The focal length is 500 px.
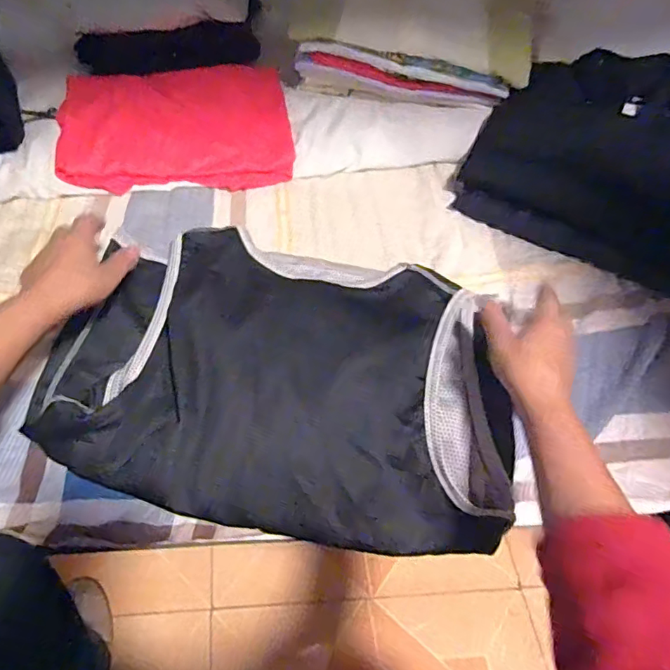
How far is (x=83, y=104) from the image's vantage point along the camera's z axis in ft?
2.03

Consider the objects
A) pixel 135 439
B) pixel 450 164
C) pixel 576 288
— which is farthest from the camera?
pixel 450 164

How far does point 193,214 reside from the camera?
0.60 m

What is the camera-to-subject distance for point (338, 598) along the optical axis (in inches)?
32.88

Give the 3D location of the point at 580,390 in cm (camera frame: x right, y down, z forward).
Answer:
(23.8, 5.2, 53.5)

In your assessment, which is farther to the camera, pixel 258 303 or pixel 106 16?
pixel 106 16

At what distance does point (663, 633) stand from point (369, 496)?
8.53 inches

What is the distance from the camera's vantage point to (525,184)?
66.5cm

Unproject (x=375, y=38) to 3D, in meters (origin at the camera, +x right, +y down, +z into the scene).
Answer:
(0.053, -0.415, 0.681)

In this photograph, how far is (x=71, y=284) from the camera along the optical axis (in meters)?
0.38

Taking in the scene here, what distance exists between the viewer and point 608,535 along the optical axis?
0.35 metres

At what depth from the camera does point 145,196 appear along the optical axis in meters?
0.60

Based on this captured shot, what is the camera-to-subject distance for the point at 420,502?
47.3 centimetres

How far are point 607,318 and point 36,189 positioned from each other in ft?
2.21

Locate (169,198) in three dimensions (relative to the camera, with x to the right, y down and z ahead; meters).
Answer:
(-0.216, -0.178, 0.609)

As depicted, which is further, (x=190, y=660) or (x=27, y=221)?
(x=190, y=660)

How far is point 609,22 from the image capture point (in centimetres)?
80.7

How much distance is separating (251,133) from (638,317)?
512 mm

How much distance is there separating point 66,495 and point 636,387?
1.819ft

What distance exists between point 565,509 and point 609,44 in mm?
750

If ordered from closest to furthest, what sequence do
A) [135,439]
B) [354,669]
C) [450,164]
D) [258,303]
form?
[135,439], [258,303], [450,164], [354,669]

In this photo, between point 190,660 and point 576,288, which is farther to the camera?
point 190,660

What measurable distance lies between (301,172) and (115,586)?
71.8 centimetres
